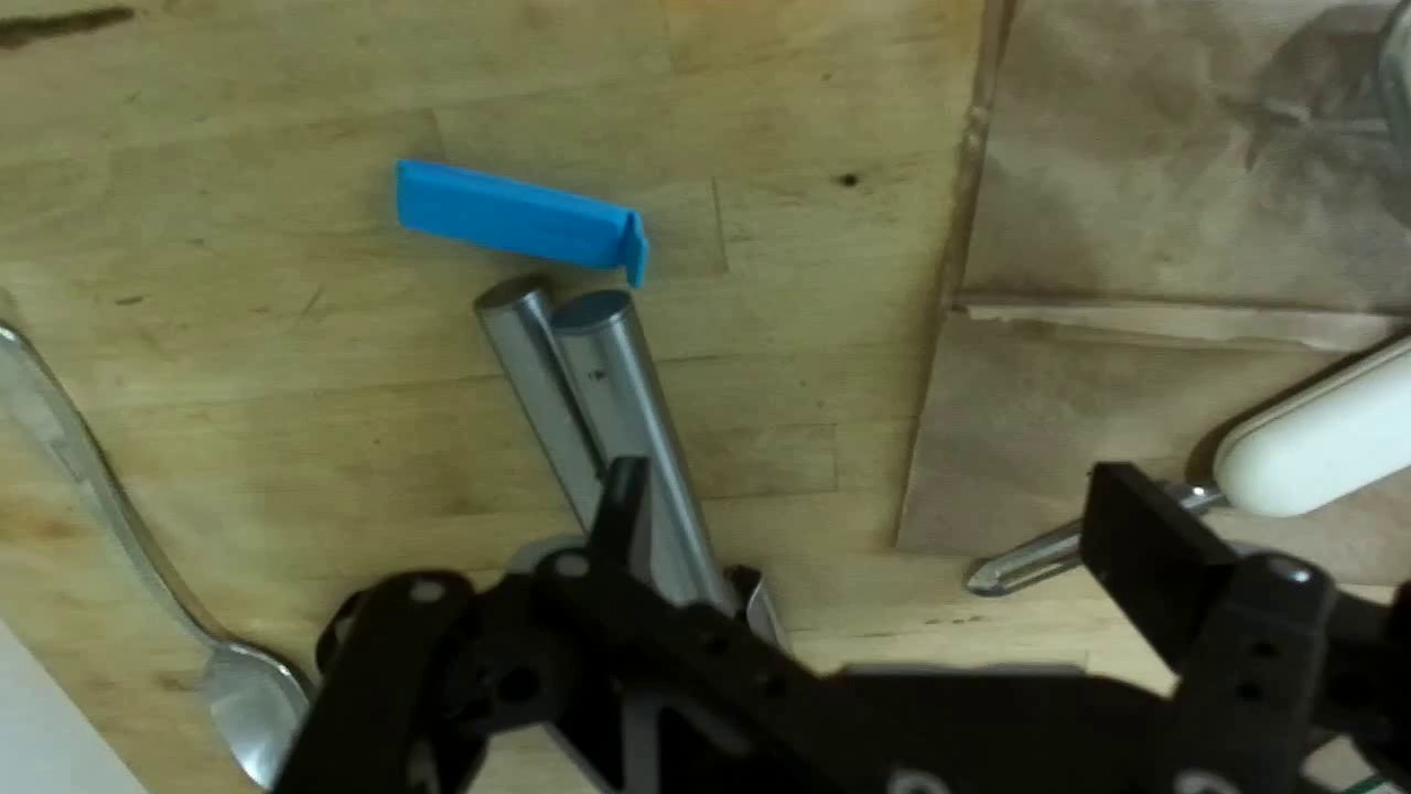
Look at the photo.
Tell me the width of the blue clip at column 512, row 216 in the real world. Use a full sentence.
The blue clip at column 512, row 216 measures 1.6 cm across.

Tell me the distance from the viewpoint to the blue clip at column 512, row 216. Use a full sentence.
The range from the camera to the blue clip at column 512, row 216 is 18.4 cm.

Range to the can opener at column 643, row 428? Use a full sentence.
The range from the camera to the can opener at column 643, row 428 is 18.3 cm.

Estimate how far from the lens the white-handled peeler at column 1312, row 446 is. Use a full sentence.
The white-handled peeler at column 1312, row 446 appears at a camera distance of 19.3 cm.

